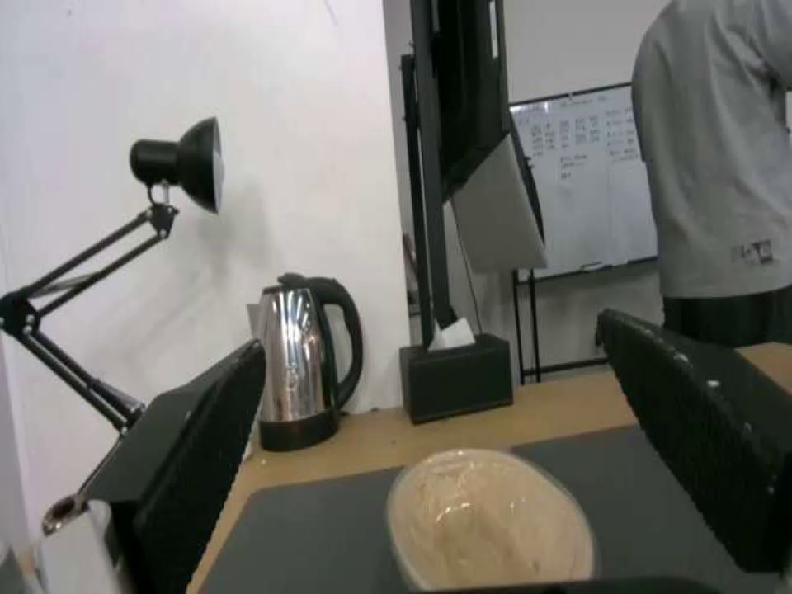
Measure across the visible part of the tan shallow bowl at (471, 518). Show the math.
Real span ≈ 15.0 cm
Endpoints: (388, 524), (581, 511)
Apparent span = √((581 - 388)² + (524 - 511)²) = 193 px
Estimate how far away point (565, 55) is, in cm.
291.2
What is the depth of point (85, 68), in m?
0.81
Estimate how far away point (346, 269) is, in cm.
84.3
